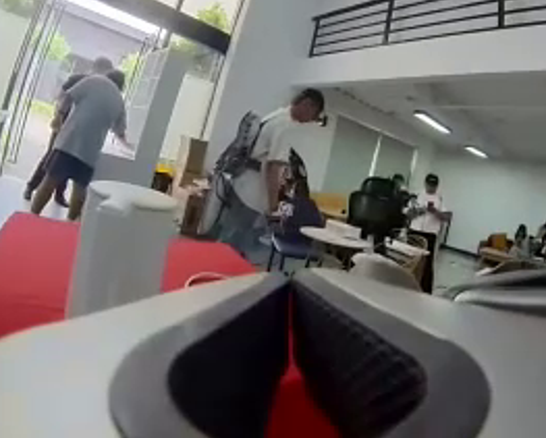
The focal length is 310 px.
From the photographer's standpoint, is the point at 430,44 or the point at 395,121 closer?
the point at 430,44

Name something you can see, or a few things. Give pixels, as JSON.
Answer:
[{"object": "kettle", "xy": [121, 241]}]

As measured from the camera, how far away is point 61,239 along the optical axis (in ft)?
2.56

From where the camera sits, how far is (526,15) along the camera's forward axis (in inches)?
90.78

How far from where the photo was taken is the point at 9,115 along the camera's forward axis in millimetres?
3082

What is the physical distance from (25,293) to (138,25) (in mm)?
4510

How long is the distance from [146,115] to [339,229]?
7.257 ft

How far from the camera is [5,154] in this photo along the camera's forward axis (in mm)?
3251

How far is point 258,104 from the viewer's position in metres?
4.63

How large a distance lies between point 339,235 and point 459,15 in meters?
3.10

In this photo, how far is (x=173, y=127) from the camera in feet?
14.16

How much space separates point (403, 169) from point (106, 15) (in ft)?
23.59

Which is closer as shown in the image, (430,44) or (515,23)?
(515,23)

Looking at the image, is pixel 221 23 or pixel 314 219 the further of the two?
pixel 221 23

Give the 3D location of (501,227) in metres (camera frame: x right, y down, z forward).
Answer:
(5.386, 0.495, 6.691)

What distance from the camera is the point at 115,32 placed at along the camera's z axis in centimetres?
361.4

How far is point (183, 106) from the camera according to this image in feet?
14.09

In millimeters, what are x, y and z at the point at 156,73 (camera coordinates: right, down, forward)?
(-1269, -1491, 2963)
